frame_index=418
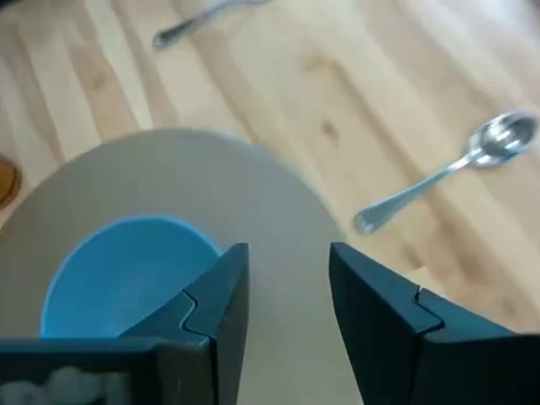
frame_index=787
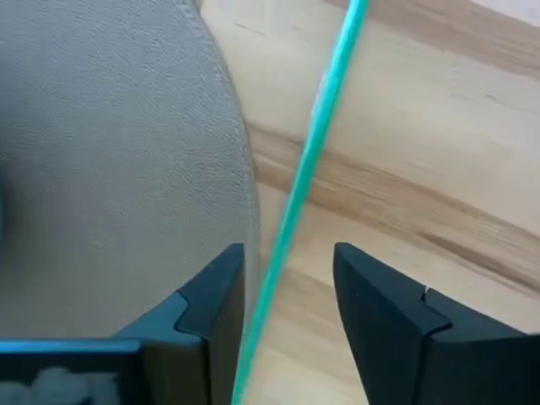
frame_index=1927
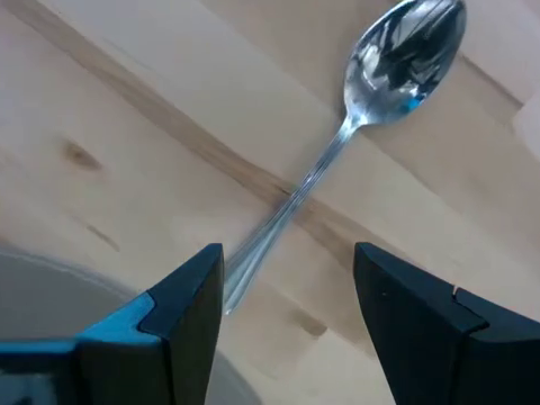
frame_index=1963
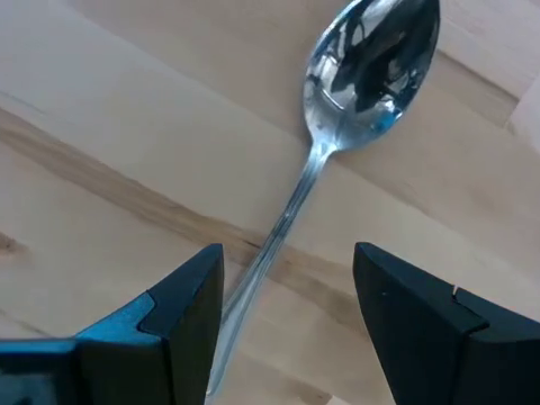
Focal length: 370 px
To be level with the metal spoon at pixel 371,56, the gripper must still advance 3.4 centimeters.
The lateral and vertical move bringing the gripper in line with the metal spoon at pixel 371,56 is 2.5 centimeters right and 5.8 centimeters up.
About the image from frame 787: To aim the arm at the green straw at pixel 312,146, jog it 1.1 centimeters right and 2.1 centimeters up.
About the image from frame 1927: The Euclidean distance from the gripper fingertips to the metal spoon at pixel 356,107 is 8.9 centimeters.
